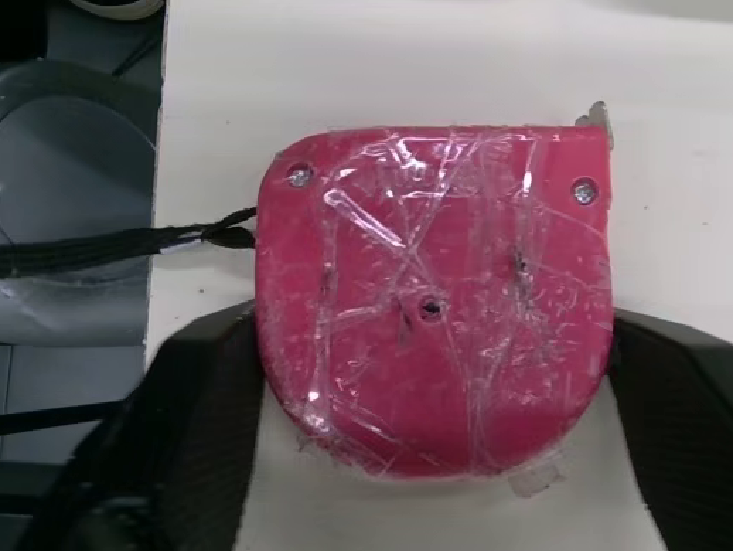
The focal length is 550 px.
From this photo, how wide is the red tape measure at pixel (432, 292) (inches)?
approx. 2.2 in
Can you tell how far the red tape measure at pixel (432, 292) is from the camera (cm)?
approx. 8.4 cm
